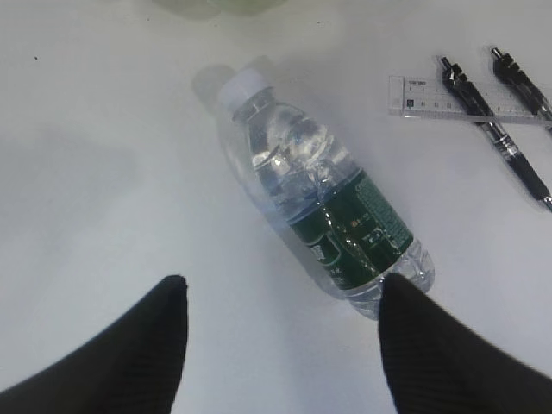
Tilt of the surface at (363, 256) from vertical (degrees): 68°
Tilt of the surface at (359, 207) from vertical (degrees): 82°
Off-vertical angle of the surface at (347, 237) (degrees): 69°
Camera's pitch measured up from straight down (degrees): 8°
